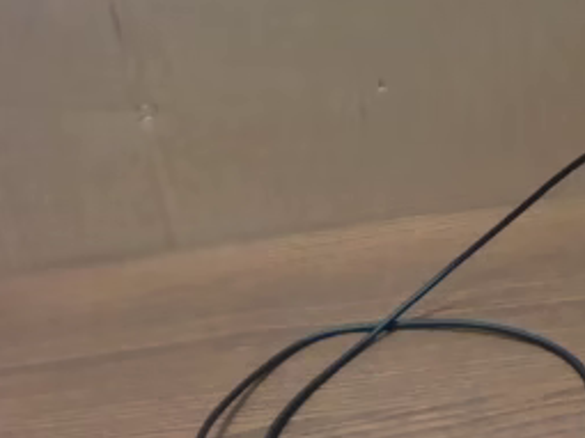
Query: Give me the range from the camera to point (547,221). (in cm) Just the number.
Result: 57.5
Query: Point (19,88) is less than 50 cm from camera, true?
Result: nope
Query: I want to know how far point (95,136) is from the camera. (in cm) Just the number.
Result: 63.8
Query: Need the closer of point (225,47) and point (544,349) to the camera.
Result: point (544,349)
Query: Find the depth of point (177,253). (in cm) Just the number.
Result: 65.1
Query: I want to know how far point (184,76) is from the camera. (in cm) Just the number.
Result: 61.2
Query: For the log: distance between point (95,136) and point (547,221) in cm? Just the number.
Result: 37.2
